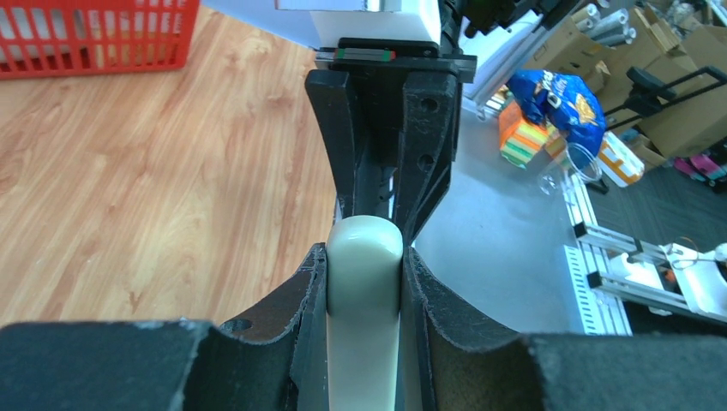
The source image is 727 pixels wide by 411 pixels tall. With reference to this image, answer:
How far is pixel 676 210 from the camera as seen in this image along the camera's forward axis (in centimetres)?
292.2

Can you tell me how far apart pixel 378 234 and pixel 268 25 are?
67.6 cm

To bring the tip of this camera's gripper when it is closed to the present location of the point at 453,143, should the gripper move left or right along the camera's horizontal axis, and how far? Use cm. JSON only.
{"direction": "right", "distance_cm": 4.7}

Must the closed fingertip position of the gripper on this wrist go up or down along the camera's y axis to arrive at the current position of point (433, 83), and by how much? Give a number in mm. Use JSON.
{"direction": "up", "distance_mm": 73}

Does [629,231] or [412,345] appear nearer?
[412,345]

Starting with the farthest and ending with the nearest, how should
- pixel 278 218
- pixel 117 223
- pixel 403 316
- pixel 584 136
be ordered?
pixel 584 136, pixel 278 218, pixel 117 223, pixel 403 316

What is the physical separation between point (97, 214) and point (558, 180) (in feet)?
2.723

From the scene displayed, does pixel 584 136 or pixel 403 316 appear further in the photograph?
pixel 584 136

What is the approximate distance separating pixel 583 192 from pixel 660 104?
1.969 m

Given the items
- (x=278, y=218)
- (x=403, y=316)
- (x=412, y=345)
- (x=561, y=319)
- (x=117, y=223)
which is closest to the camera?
(x=412, y=345)

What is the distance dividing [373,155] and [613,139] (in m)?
3.114

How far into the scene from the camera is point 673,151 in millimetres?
2827

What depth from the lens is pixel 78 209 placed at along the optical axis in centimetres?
40.2

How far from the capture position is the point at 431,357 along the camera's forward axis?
72mm

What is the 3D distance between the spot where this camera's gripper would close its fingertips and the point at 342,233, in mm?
24

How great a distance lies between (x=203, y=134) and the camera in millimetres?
511

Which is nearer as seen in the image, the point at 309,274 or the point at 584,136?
the point at 309,274

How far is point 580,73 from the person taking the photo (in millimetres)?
2473

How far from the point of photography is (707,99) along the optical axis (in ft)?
8.467

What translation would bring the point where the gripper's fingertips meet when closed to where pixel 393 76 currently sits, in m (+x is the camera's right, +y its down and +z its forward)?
(0.012, -0.079, 0.024)

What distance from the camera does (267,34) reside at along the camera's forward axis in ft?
2.176

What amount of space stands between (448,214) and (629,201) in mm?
2686

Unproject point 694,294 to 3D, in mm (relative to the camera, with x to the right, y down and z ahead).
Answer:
(677, 180, 765)

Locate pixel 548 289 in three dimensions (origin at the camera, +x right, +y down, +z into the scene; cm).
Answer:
(31.3, 14.3, 64.9)

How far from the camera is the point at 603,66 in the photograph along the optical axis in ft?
8.221

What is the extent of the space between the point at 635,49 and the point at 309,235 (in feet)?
9.669

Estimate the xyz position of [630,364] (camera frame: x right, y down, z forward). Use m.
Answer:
(0.022, 0.013, 0.031)
